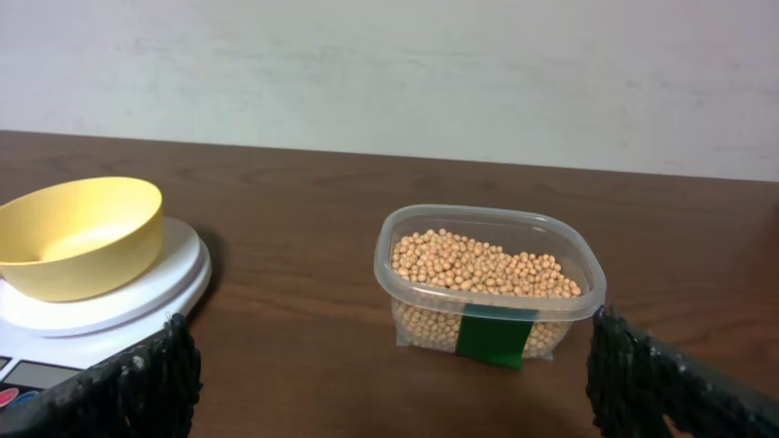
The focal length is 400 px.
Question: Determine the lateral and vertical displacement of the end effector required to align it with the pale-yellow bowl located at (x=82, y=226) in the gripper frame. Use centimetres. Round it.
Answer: left 26 centimetres, down 7 centimetres

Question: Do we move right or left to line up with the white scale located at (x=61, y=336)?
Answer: left

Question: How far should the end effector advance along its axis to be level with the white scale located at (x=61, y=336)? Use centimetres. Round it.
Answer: 14 centimetres

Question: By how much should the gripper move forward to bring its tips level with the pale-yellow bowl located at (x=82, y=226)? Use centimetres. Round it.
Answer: 22 centimetres

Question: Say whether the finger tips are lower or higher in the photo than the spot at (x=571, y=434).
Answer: higher

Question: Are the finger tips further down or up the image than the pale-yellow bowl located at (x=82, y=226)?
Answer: down

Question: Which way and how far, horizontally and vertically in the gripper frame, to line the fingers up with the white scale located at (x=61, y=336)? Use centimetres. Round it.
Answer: left 22 centimetres, down 11 centimetres

